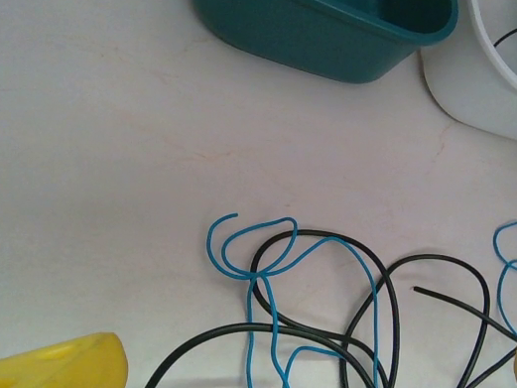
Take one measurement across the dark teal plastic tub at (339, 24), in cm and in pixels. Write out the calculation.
Actual span ≈ 14.5 cm
Edges: (207, 26), (453, 26)
Apparent span = 453 - 207 = 246 px
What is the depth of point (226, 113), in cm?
21.7
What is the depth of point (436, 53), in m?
0.271
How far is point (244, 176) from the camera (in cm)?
21.0
